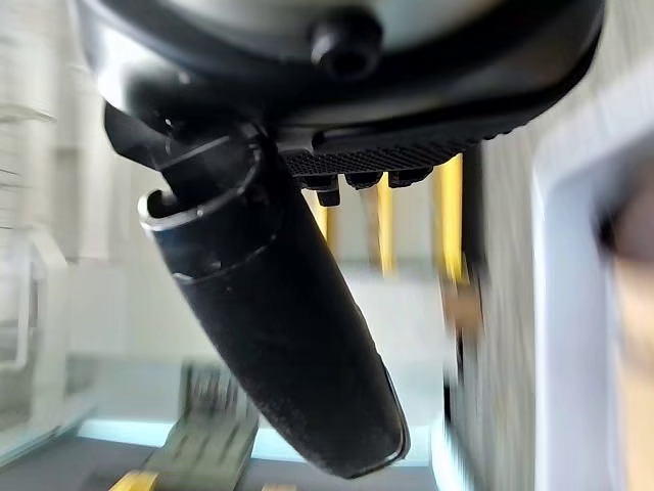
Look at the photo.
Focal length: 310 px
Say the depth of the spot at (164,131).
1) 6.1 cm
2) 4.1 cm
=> 1) 6.1 cm
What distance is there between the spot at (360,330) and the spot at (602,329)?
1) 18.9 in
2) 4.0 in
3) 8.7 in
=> 1) 18.9 in
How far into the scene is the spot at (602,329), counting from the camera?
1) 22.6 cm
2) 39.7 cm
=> 2) 39.7 cm
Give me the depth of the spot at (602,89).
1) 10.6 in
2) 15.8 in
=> 2) 15.8 in
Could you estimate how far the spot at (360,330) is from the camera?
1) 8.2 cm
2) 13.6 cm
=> 1) 8.2 cm
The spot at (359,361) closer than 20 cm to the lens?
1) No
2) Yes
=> 2) Yes
